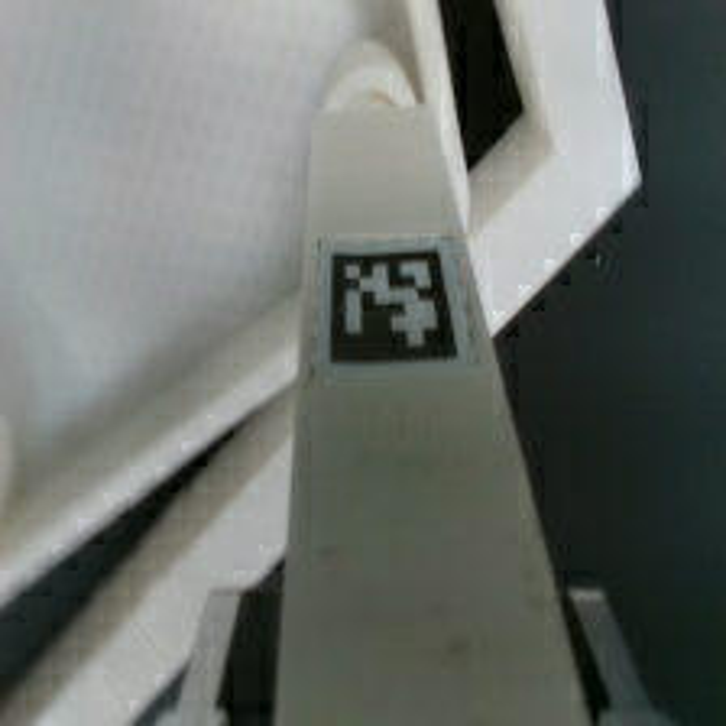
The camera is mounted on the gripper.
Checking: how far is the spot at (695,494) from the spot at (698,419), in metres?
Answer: 0.021
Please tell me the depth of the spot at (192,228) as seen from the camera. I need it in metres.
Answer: 0.176
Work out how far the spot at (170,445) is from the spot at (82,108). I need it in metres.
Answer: 0.068
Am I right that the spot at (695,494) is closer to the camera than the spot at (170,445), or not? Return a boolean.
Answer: False
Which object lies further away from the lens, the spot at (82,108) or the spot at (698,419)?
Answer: spot at (698,419)
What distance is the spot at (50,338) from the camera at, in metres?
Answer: 0.183
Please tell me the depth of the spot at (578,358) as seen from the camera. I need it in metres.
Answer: 0.199
